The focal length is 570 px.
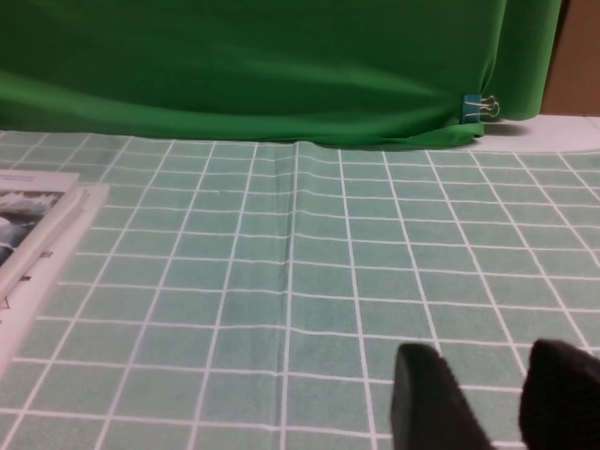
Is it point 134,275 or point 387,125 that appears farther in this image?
point 387,125

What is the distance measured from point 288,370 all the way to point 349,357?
0.036 metres

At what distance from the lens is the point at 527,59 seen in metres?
0.583

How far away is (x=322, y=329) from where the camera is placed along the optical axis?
0.340 m

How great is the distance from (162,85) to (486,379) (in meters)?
0.429

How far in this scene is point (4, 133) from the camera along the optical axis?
577 millimetres

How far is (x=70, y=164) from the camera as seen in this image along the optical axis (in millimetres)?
521

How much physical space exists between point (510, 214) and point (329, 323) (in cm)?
20.8

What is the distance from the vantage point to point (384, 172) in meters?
0.526

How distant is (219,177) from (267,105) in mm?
123

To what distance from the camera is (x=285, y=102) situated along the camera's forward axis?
1.930ft

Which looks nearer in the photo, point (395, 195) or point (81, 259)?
point (81, 259)

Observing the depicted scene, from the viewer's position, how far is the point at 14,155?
1.741 feet

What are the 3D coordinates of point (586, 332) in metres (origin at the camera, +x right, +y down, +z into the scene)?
(0.171, 0.065, 0.347)

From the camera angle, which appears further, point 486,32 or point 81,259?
point 486,32

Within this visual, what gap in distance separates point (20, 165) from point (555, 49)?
21.59 inches

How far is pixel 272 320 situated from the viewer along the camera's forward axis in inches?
13.54

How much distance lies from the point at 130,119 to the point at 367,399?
0.415 meters

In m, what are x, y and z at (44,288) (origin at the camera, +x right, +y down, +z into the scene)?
(-0.163, 0.041, 0.357)

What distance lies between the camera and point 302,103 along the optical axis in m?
0.589

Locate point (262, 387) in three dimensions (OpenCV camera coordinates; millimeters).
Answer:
(-20, 86, 297)
